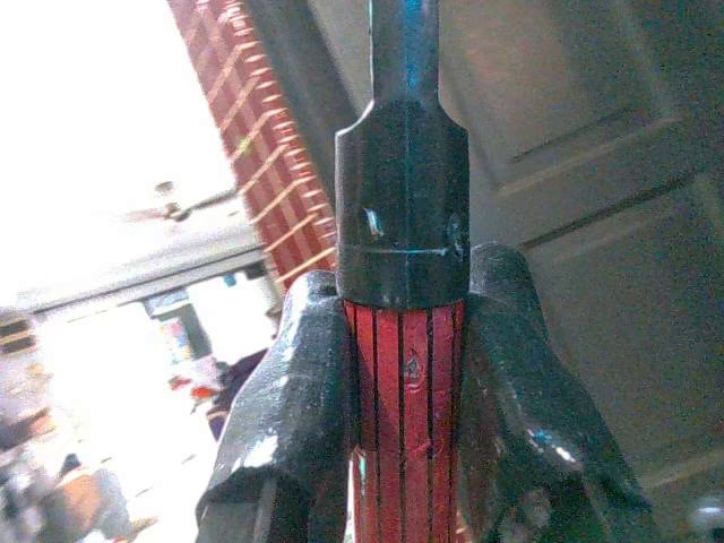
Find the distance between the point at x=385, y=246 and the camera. Roughly 2.8 inches from the viewpoint.
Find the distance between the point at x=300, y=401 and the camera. Roughly 2.4 inches from the viewpoint.
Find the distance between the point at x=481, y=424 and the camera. Roughly 2.5 inches from the viewpoint.
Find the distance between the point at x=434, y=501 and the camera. Roughly 3.3 inches from the viewpoint.
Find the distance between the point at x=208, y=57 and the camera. Roughly 27.7 inches from the viewpoint.
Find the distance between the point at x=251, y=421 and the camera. Roughly 2.3 inches from the viewpoint.
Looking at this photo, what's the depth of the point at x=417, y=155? It's 2.7 inches away.
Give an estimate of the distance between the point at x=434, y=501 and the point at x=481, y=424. approx 1.1 inches
